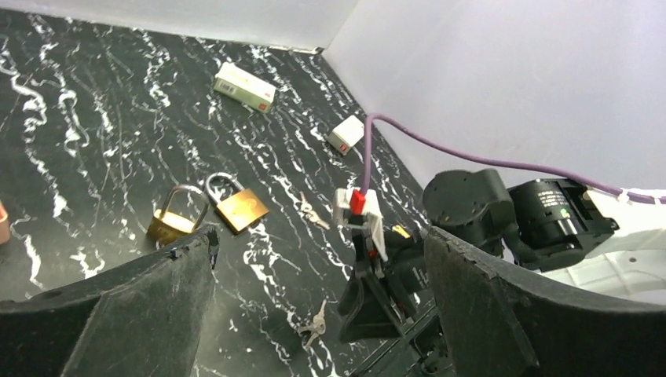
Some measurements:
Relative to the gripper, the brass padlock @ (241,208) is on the left.
